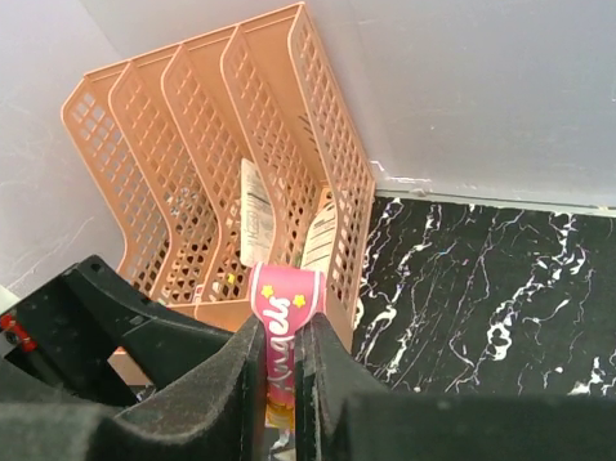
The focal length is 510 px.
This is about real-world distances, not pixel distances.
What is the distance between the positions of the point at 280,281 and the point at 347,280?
0.479 m

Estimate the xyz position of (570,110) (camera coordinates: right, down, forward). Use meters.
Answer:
(0.270, -0.124, 0.526)

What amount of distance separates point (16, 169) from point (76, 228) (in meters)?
0.118

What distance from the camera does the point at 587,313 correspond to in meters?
0.494

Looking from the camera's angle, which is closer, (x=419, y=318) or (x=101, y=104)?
(x=419, y=318)

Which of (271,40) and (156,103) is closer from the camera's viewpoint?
(271,40)

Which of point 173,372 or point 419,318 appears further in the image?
point 419,318

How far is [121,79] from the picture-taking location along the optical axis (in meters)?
0.633

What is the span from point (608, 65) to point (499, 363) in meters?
0.300

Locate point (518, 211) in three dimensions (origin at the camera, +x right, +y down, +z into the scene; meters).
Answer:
(0.253, -0.022, 0.608)

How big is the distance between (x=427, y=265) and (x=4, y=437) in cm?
60.2

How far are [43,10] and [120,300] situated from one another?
1.985 ft

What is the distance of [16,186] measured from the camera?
68.4 cm

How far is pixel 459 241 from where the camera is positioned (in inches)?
24.17

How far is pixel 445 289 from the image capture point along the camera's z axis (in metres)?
0.577

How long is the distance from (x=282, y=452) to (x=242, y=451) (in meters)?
0.479

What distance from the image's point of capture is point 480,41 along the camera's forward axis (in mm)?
520

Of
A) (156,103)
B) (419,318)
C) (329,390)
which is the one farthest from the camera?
(156,103)

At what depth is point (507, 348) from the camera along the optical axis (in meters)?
0.502

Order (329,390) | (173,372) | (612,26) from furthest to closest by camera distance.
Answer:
1. (612,26)
2. (173,372)
3. (329,390)

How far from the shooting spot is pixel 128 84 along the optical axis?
64.5cm

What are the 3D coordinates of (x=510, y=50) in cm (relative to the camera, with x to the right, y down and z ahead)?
(20.2, -17.8, 51.1)

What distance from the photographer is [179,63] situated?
0.615m
